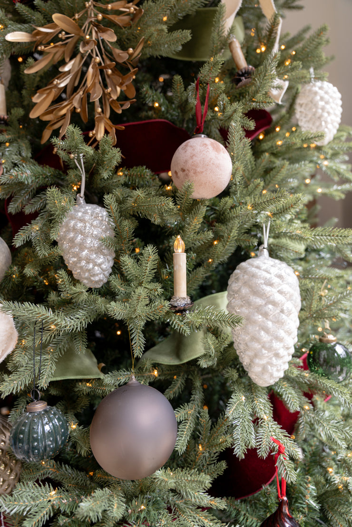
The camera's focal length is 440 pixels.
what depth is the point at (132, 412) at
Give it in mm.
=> approximately 447 millimetres
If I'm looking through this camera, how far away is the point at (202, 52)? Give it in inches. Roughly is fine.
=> approximately 27 inches
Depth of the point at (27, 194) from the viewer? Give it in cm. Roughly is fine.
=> approximately 59 centimetres
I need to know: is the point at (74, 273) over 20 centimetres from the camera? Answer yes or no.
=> yes
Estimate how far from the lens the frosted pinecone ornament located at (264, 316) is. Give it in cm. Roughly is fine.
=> approximately 52 centimetres
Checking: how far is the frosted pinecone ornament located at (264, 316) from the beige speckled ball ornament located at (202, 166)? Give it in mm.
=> approximately 193 millimetres
